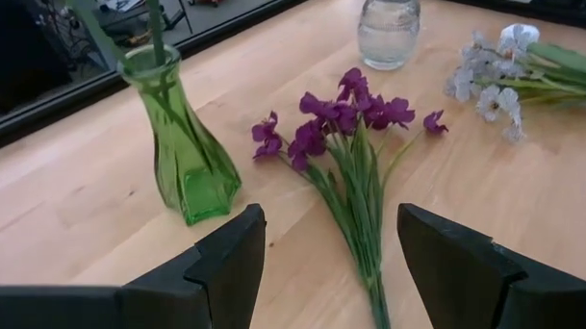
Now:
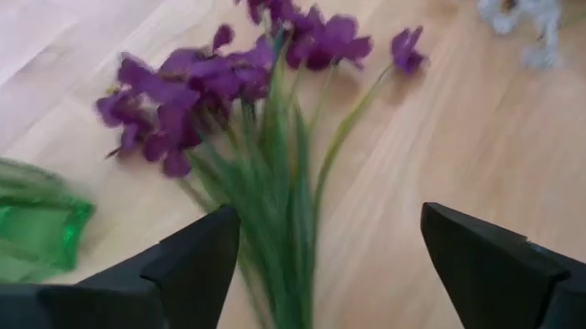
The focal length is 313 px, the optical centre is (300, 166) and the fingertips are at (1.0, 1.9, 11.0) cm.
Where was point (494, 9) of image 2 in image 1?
[485, 109]
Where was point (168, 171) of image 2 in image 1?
[293, 167]
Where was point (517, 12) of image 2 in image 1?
[498, 109]
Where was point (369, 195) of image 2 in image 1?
[412, 194]
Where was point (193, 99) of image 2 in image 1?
[318, 125]
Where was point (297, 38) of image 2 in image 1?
[370, 110]
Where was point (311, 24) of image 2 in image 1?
[377, 104]
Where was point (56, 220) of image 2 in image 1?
[222, 185]
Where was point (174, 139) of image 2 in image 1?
[301, 147]
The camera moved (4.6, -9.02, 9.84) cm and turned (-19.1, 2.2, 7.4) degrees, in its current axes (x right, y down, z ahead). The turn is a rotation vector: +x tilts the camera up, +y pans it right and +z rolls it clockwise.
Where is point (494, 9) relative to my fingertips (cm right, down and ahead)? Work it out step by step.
In image 1: (485, 109)
Lens distortion: small
Corrected for the turn = (485, 109) rotated by (19.1, -2.2, -7.4) degrees = (477, -35)
Disparity in y = -35 - 9 = -44 px
Pixels from centre = -35 - 166 = -201 px
Depth = (focal length × move down - pixels from centre × move ahead) / disparity = (313 × (-9.02) - (-201) × 9.84) / (-44) = (-2823.26 - (-1977.84)) / (-44) = -845.42 / (-44) = 19.2 cm
Right of the camera ≈ 12.1 cm
Down from the camera ≈ -9.9 cm
Offset = (right, down, depth) - fingertips = (12.1, -9.9, 19.2) - (1.0, 1.9, 11.0) = (11.1, -11.8, 8.2) cm
Between the fingers? no
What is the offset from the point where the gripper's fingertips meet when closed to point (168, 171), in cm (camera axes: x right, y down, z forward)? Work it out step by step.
In image 1: (293, 167)
Lens distortion: small
Corrected for the turn = (293, 167) rotated by (19.1, -2.2, -7.4) degrees = (273, 61)
Disparity in y = 61 - 171 = -110 px
Pixels from centre = 61 - 166 = -105 px
Depth = (focal length × move down - pixels from centre × move ahead) / disparity = (313 × (-9.02) - (-105) × 9.84) / (-110) = (-2823.26 - (-1033.2)) / (-110) = -1790.06 / (-110) = 16.3 cm
Right of the camera = (x - centre x) × depth / focal length = (168 - 300) × 16.3 / 313 = -6.9 cm
Down from the camera = (y - centre y) × depth / focal length = (171 - 166) × 16.3 / 313 = 0.3 cm
Offset = (right, down, depth) - fingertips = (-6.9, 0.3, 16.3) - (1.0, 1.9, 11.0) = (-7.9, -1.6, 5.3) cm
Between the fingers? no
